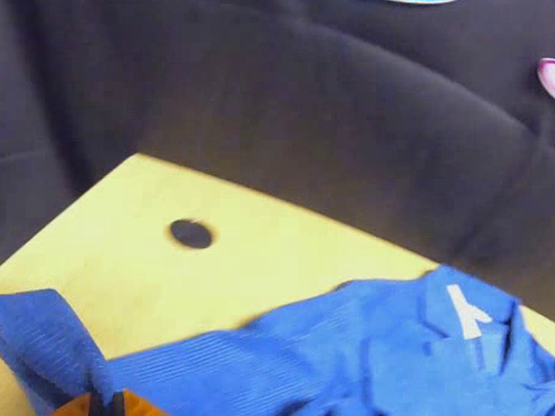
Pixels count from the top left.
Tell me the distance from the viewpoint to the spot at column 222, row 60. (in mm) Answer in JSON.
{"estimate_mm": 421}
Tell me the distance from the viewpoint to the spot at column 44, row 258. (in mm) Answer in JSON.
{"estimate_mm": 325}
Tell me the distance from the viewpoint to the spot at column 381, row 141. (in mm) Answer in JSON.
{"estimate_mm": 455}
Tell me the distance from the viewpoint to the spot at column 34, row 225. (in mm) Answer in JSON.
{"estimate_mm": 581}
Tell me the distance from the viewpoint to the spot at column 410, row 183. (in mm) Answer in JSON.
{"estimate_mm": 478}
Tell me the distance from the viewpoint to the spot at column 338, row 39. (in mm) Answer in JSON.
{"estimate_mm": 391}
